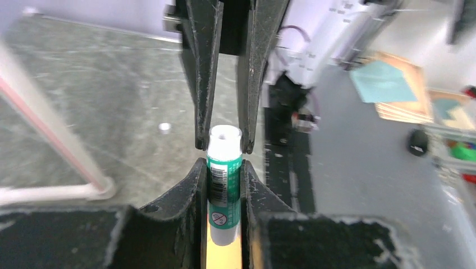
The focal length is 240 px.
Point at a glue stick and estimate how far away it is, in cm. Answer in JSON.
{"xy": [223, 151], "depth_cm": 11.9}
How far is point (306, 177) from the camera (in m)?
0.59
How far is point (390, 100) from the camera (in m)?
0.80
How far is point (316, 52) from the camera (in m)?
0.49
